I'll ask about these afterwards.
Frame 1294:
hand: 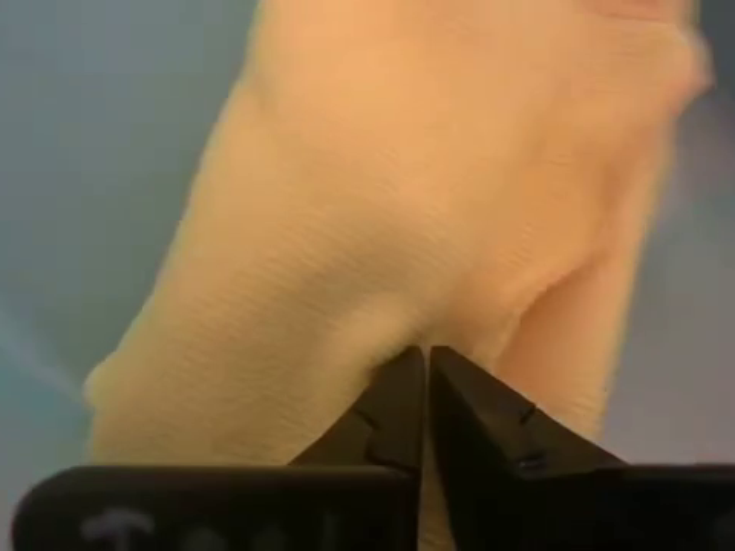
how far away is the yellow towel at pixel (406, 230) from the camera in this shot 11.7 cm
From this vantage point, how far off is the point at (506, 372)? 12.4 cm
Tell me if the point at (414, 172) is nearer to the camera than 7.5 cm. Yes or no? No
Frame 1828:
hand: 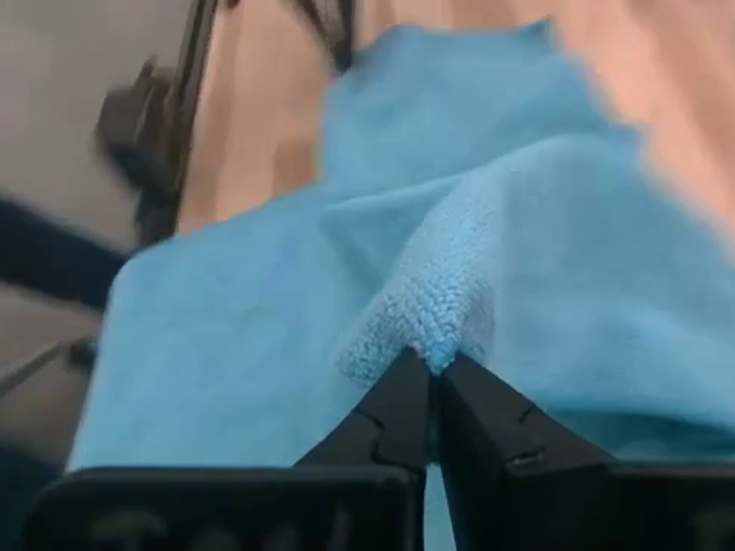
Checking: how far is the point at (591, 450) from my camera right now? 6.1 cm
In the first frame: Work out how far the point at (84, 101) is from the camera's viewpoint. 12.1 cm
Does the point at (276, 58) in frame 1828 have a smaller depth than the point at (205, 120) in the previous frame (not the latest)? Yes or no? No
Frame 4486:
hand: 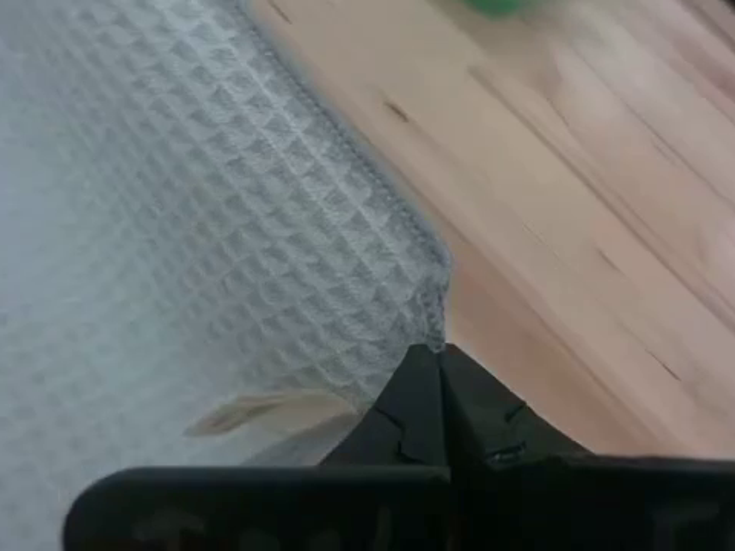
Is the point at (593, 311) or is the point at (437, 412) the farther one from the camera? The point at (593, 311)
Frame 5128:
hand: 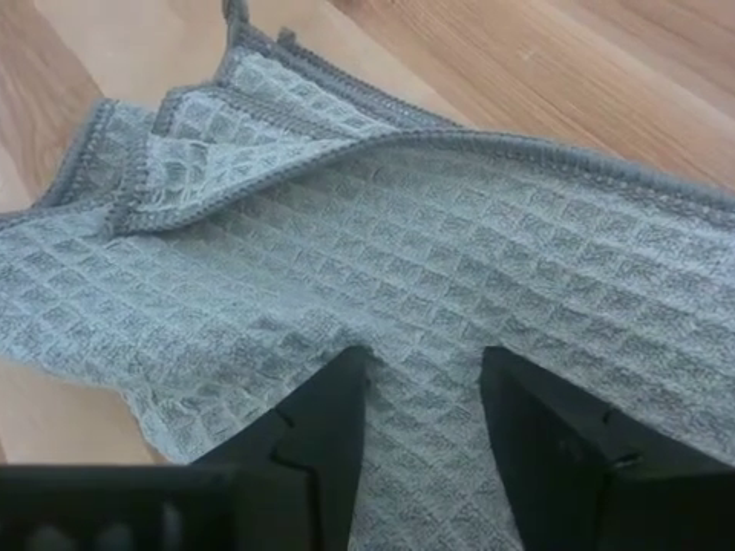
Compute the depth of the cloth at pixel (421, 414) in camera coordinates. 11.3 cm
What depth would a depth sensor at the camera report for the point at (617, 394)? 10.1 cm
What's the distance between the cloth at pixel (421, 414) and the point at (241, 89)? 11.8 cm
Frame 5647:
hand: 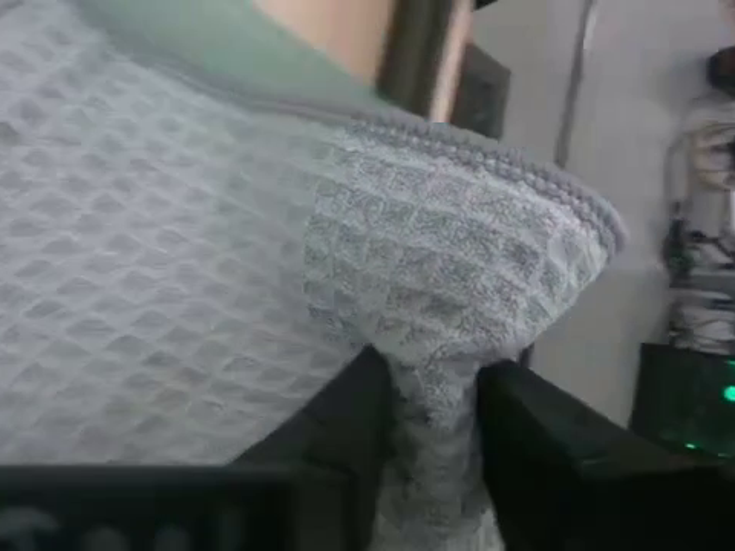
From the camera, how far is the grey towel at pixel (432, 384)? 8.9 cm
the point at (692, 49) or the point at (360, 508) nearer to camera The point at (360, 508)
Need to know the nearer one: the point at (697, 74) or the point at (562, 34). The point at (562, 34)
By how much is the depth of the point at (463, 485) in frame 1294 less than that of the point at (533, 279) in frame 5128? 3.3 cm
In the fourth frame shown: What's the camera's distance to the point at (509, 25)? 15.4 cm
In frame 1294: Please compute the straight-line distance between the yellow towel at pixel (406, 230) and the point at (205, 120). 6.0 cm
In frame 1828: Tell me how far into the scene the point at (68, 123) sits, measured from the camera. 143.9 cm
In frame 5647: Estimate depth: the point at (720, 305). 245.6 cm
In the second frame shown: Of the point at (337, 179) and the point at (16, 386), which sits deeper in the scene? The point at (16, 386)
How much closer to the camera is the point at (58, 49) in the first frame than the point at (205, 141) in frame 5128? 3.4 cm
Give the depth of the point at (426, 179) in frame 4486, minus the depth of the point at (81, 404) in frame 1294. 10.9 cm
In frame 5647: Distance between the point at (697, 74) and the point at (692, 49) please 13.2 cm
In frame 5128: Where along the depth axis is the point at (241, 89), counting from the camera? 16.3 cm
